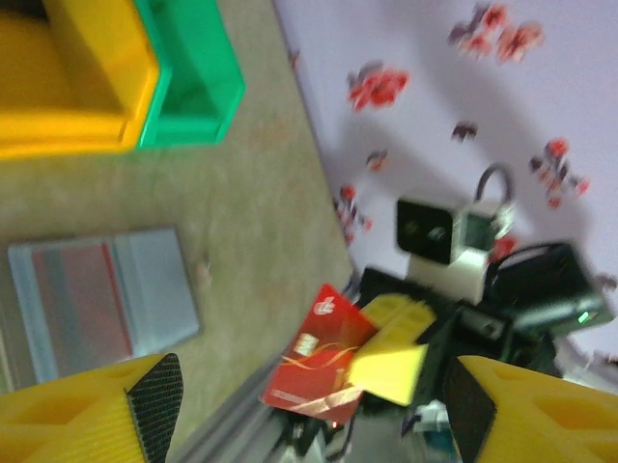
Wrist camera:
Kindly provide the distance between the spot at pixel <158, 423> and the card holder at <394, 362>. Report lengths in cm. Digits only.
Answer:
13.8
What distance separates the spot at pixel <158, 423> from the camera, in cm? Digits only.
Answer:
8.1
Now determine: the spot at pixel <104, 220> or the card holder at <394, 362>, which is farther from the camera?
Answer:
spot at pixel <104, 220>
